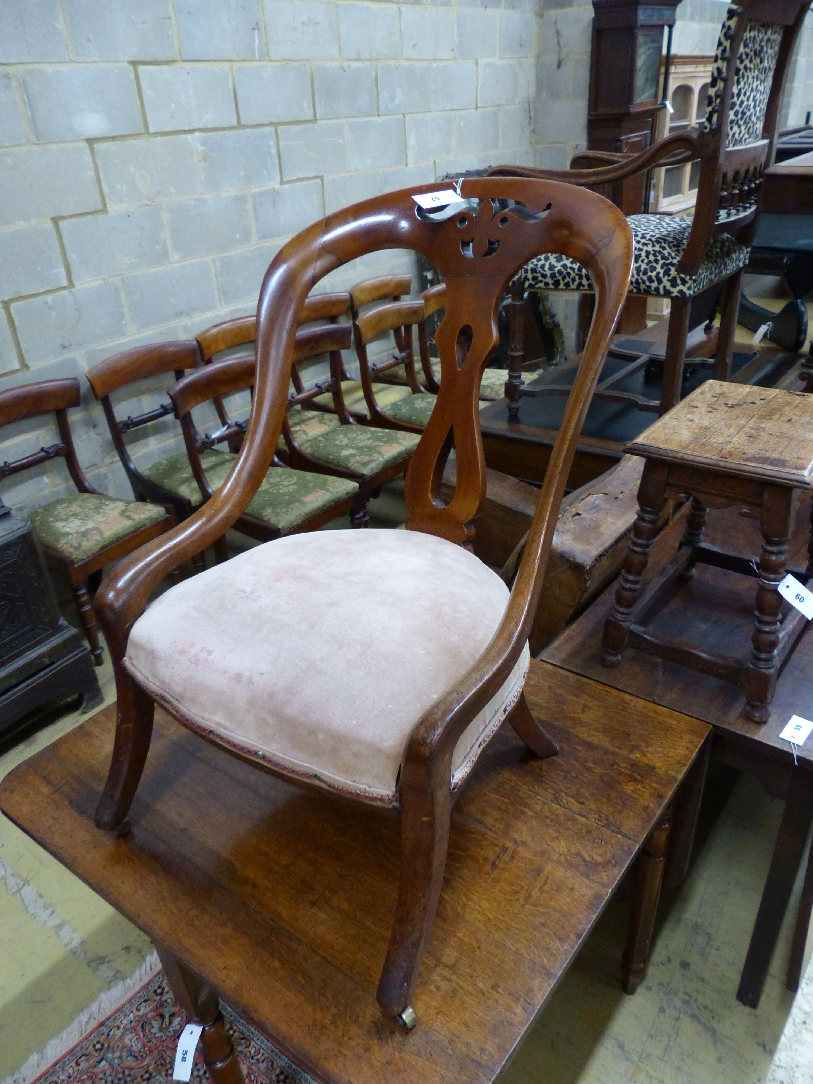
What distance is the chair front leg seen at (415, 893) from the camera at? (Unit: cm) 103.7 cm
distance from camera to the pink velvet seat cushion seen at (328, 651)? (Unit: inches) 43.8 in
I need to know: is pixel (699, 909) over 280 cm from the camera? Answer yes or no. no
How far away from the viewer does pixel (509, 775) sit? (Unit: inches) 53.0 in
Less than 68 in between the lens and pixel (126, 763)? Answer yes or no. yes
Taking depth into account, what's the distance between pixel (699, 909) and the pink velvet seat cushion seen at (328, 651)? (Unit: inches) 35.9 in
